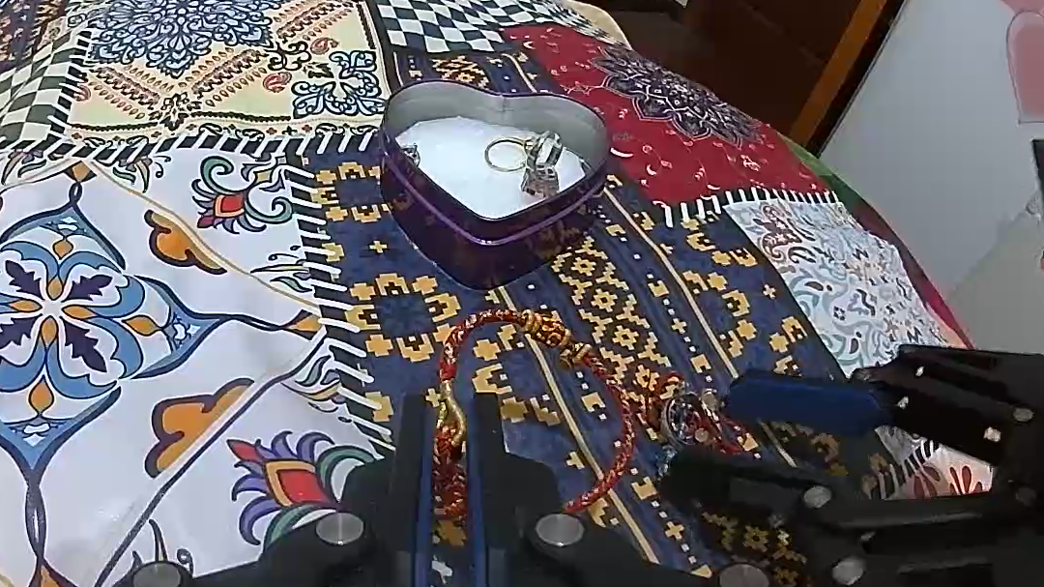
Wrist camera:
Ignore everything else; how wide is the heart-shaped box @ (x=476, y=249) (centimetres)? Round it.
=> 9 cm
